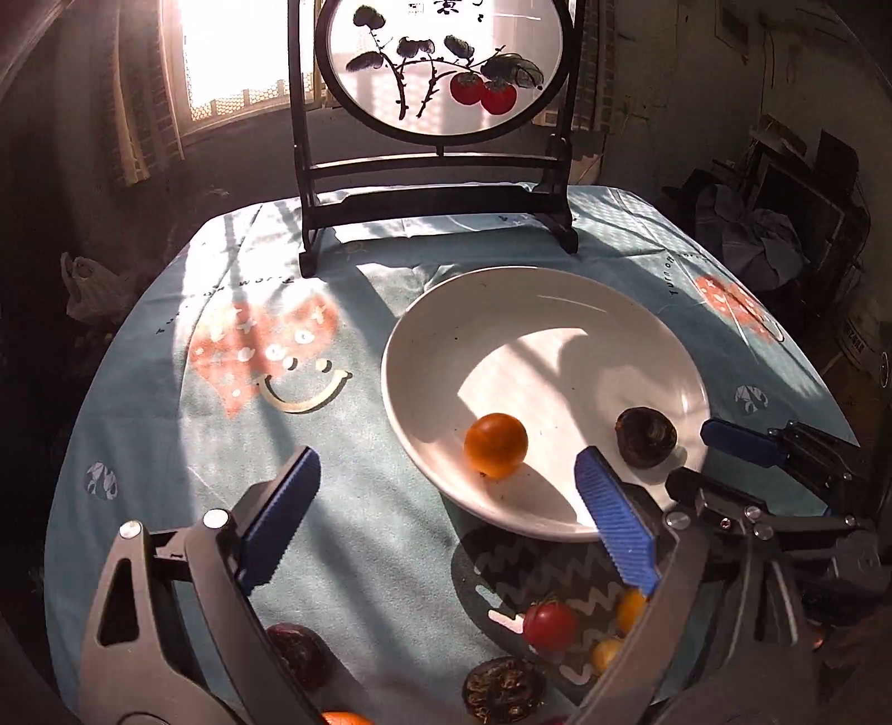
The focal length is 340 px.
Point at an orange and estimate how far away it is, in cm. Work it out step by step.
Position in the image: (495, 453)
Endpoints: (472, 469), (519, 421)
Size in pixels = sqrt((519 - 472)^2 + (469 - 421)^2) = 67 px
Physical size ≈ 3.9 cm
Distance from the camera = focal length * physical size / size in pixels = 340 * 3.9 / 67 = 19.8 cm
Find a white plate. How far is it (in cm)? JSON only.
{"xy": [446, 313], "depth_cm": 29.7}
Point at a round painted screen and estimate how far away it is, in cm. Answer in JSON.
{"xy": [446, 62], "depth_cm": 29.2}
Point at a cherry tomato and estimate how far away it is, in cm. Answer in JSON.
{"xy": [549, 626], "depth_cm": 12.7}
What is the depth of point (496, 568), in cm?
16.9
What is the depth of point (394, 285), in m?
0.342
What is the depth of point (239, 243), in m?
0.426
